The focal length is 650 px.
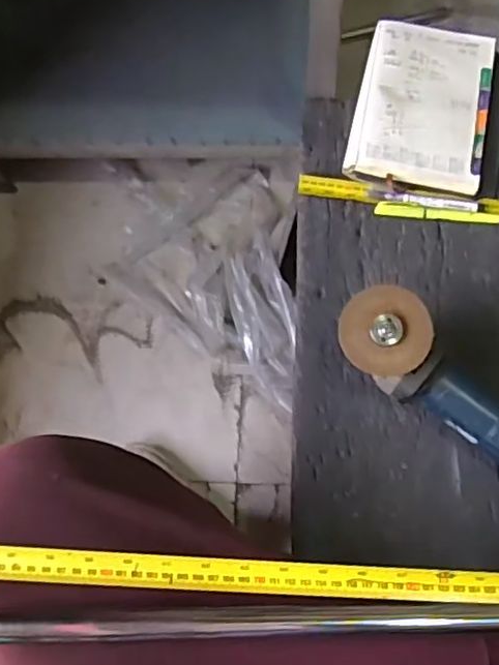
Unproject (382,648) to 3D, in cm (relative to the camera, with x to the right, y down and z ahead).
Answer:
(10.1, 24.1, 46.3)

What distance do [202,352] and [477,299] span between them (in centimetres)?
53.2

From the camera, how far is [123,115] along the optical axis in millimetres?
1189

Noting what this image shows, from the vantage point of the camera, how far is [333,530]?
64.6cm

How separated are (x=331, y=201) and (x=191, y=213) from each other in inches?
19.24

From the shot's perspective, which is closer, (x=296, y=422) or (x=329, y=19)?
(x=296, y=422)

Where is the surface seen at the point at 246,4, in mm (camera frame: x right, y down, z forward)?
(3, -534, 1136)

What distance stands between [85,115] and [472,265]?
76.3cm

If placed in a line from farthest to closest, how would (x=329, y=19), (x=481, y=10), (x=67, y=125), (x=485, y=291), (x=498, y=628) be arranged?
(x=481, y=10)
(x=67, y=125)
(x=329, y=19)
(x=485, y=291)
(x=498, y=628)

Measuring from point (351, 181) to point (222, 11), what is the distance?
55.6 centimetres

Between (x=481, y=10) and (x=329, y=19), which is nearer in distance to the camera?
(x=329, y=19)

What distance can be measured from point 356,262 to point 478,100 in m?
0.242

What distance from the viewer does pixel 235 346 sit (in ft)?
3.628

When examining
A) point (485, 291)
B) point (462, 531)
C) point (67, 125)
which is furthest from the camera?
point (67, 125)

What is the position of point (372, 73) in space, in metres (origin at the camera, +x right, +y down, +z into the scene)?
(0.147, -0.300, 0.782)

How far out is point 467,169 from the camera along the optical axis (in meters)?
0.728

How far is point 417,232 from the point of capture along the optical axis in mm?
737

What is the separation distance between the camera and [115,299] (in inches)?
46.39

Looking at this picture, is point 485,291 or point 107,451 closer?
point 107,451

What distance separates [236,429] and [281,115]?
1.743ft

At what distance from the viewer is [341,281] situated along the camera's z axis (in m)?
0.726

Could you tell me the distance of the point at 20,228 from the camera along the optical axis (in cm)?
123.5

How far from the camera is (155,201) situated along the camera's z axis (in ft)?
3.941
